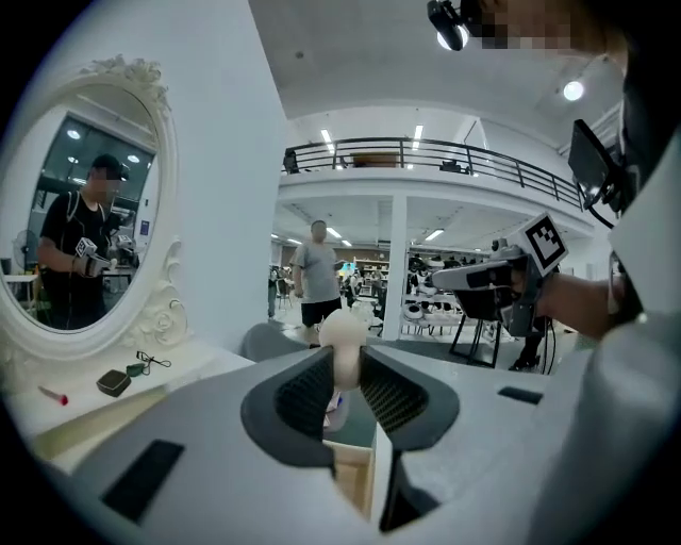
I need the actual distance from the surface at column 315, row 122 to the surface at column 253, row 326, not the on-screen one. (Unit: meters) -> 5.56 metres
Which has the larger depth value, the surface at column 260, row 302 or the surface at column 197, row 324? -> The surface at column 260, row 302
Find the depth of the surface at column 435, row 152. (Unit: meters) -> 2.52 metres
Tell me the distance between the camera and the surface at column 315, row 122. (Unit: meters) -> 3.73 metres
Distance from the surface at column 435, row 152 to the surface at column 311, row 202? (Unit: meters) -> 2.77 metres
Distance between the surface at column 197, row 324 and the surface at column 322, row 144 please
(Unit: meters) -> 3.75 metres
How far off is the surface at column 311, row 202 from whoever took this picture? (Unit: meters) -> 3.11 metres
Estimate how far from the lens the surface at column 322, row 144 is. (Unit: meters) -> 2.86 metres
